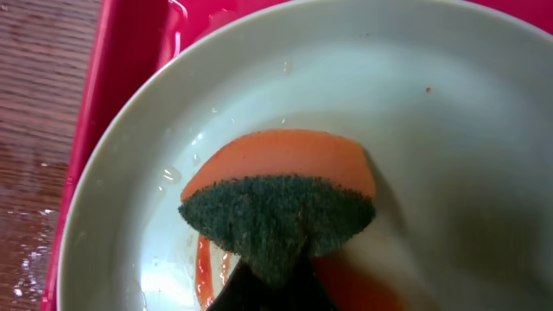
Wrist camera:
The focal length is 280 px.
If this photo were printed across a two-page spread, which page would the tray at (144,33) be on, right or left?

left

To move the tray at (144,33) toward the middle of the image, do I slide it left or right?

right

